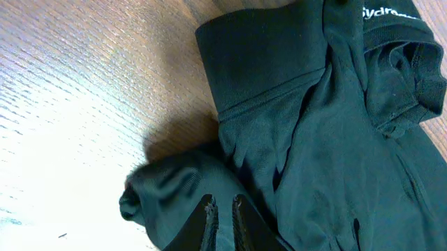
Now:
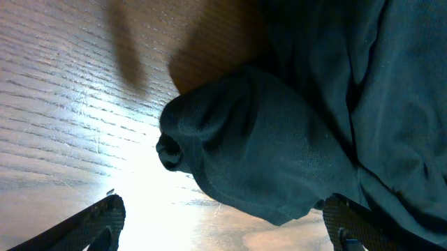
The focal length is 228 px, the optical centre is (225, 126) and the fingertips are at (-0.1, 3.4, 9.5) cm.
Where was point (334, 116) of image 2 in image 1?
[262, 193]
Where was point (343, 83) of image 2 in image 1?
[270, 169]
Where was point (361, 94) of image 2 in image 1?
[281, 180]
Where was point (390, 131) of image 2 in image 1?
[302, 211]
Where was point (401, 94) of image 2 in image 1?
[309, 183]
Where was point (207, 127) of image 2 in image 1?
[164, 188]
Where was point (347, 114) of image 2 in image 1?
[272, 192]
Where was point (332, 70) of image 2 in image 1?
[263, 159]
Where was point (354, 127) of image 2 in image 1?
[276, 203]
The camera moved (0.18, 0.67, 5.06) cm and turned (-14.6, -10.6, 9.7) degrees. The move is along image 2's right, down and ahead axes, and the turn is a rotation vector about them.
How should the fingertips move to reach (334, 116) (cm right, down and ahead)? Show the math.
Same point in image 1: (262, 193)
Lens distortion: small
Corrected for the turn = (262, 193) rotated by (14.6, 10.6, -9.7) degrees = (311, 124)
Parallax in x = 311 − 334 = -23 px
Pixels from centre = 311 − 225 = 86 px
Depth = (focal length × move right − pixels from centre × move ahead) / parallax = (228 × 0.18 − 86 × 5.06) / (-23) = (41.04 − 435.16) / (-23) = -394.12 / (-23) = 17.1 cm
Right of the camera = (x − centre x) × depth / focal length = (334 − 225) × 17.1 / 228 = 8.2 cm
Down from the camera = (y − centre y) × depth / focal length = (116 − 126) × 17.1 / 228 = -0.8 cm
From the fingertips = (right, down, depth) − fingertips = (8.2, -0.8, 17.1) − (-0.1, 3.4, 9.5) = (8.3, -4.2, 7.6) cm
If I closed now, would that point be between the fingertips? no
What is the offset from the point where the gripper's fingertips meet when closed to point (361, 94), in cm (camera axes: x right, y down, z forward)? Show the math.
Same point in image 1: (281, 180)
Lens distortion: small
Corrected for the turn = (281, 180) rotated by (14.6, 10.6, -9.7) degrees = (330, 108)
Parallax in x = 330 − 361 = -31 px
Pixels from centre = 330 − 225 = 105 px
Depth = (focal length × move right − pixels from centre × move ahead) / parallax = (228 × 0.18 − 105 × 5.06) / (-31) = (41.04 − 531.3) / (-31) = -490.26 / (-31) = 15.8 cm
Right of the camera ≈ 9.6 cm
Down from the camera ≈ -2.2 cm
From the fingertips = (right, down, depth) − fingertips = (9.6, -2.2, 15.8) − (-0.1, 3.4, 9.5) = (9.7, -5.6, 6.3) cm
If I closed now, would that point be between the fingertips? no
